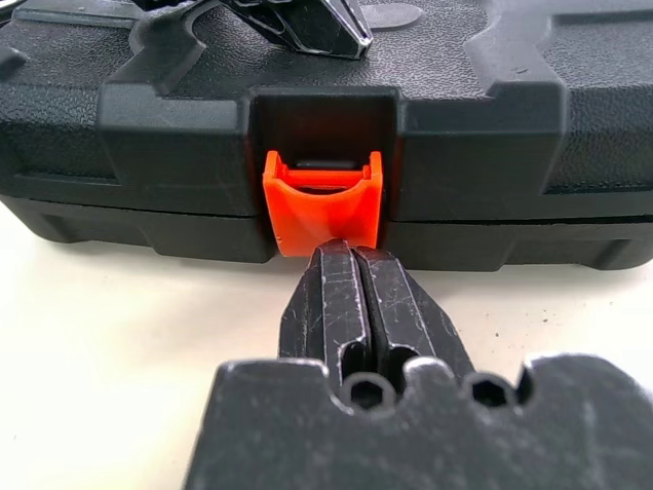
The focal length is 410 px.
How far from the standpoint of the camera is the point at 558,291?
0.435ft

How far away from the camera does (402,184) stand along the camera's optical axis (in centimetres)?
9.9

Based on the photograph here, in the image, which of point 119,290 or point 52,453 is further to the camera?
point 119,290

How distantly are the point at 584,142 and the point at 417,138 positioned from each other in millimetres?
38

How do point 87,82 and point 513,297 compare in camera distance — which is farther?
point 513,297

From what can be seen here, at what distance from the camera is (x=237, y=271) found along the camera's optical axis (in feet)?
0.448

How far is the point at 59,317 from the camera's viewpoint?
0.132 meters

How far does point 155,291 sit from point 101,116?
0.198 ft

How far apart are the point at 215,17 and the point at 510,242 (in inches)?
4.72

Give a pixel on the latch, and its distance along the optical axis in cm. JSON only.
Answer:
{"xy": [321, 200], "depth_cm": 8.9}

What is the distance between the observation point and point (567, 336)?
12.3cm

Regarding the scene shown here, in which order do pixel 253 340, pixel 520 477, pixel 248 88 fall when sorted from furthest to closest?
pixel 253 340
pixel 248 88
pixel 520 477

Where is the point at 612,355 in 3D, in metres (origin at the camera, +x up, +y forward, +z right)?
(-0.032, 0.117, 0.082)

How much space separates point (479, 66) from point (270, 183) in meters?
0.061

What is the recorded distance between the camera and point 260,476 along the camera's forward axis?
0.040m

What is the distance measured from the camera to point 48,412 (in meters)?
0.111

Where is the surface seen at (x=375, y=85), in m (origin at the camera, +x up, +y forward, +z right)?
(0.038, 0.096, 0.012)

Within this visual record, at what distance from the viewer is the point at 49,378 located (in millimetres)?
118
